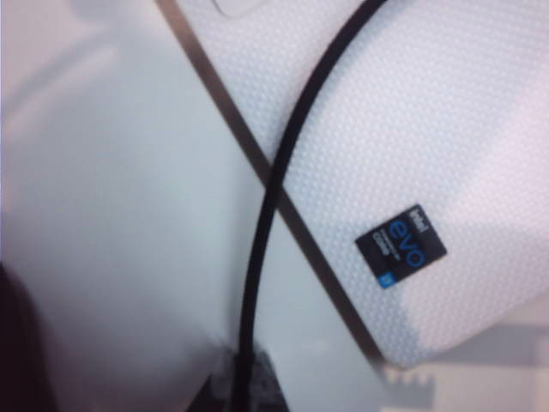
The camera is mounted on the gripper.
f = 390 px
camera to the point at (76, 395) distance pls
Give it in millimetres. 104 millimetres
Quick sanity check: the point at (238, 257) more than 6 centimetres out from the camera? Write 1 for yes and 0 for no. 1
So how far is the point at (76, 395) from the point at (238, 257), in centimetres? 5.7 centimetres
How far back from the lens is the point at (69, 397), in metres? 0.104 metres
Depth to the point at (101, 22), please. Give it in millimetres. 96 millimetres
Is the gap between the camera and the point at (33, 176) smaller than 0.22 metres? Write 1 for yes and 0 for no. 1
